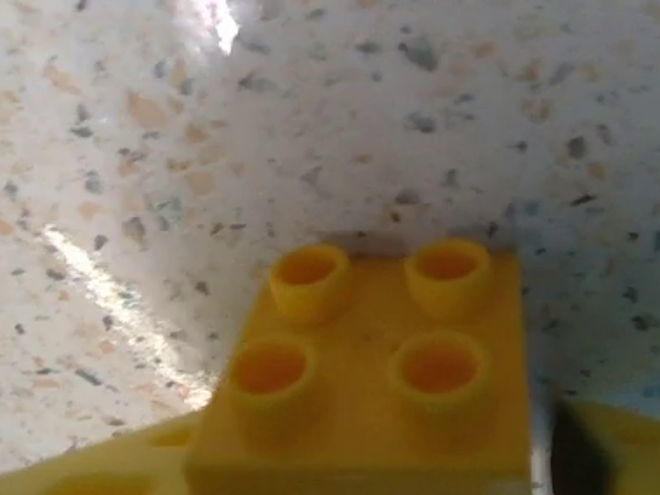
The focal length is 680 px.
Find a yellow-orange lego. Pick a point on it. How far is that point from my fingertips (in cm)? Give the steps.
Where the fingertips would meet: pixel (405, 435), depth ≈ 9.3 cm
Yellow-orange lego: pixel (360, 452), depth ≈ 5.9 cm
Ahead = object depth - fingertip depth = 5.9 - 9.3 = -3.4 cm
Right of the fingertips ≈ -0.4 cm
Down from the fingertips ≈ -1.1 cm
Straight-line distance = sqrt(ahead^2 + right^2 + down^2) = sqrt((-3.4)^2 + (-0.4)^2 + (-1.1)^2) = 3.6 cm
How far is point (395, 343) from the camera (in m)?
0.07
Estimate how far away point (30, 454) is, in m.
0.11
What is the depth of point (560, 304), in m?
0.09
